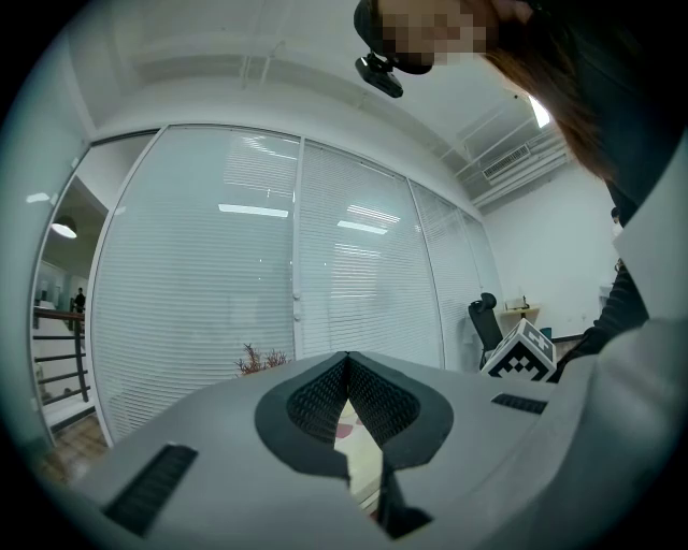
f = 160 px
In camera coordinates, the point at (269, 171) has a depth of 32.2 inches.
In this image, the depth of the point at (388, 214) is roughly 46.4 inches.
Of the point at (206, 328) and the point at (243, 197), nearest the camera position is the point at (206, 328).
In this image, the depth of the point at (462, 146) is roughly 78.7 inches.
